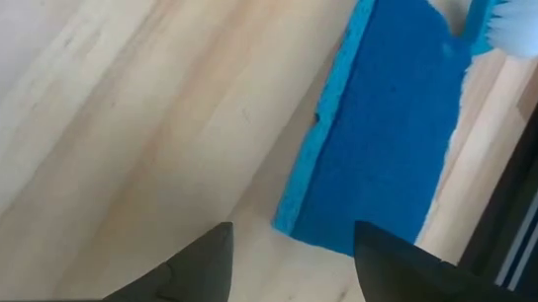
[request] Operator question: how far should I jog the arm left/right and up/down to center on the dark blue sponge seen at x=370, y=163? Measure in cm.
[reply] Translate 2.9 centimetres to the right and 1.9 centimetres up.
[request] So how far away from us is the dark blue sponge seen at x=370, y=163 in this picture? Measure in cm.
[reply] About 12.0 centimetres from the camera.
